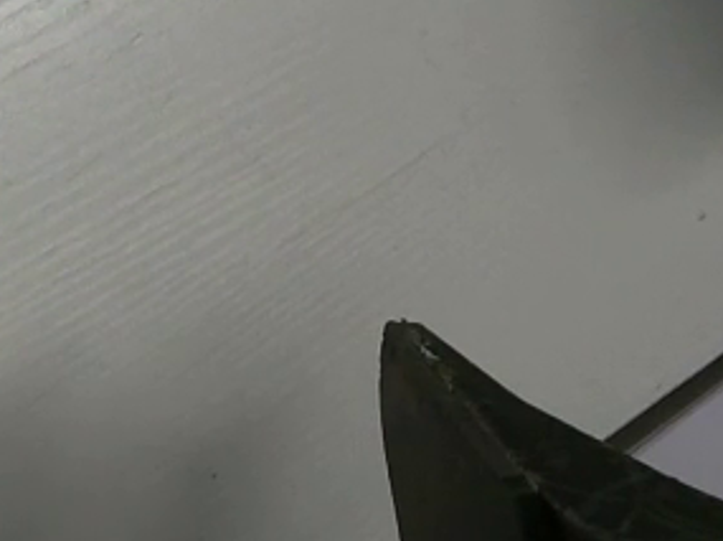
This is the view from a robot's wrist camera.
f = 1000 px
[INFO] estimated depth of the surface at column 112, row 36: 9.0 inches.
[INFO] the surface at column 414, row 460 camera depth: 5.0 inches.
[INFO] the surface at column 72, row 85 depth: 8.9 inches.
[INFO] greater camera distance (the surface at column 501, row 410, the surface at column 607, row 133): The surface at column 607, row 133.
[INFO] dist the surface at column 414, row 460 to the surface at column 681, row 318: 7.2 inches.
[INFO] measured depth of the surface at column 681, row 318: 11.4 inches.
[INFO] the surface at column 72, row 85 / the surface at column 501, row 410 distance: 6.1 inches.
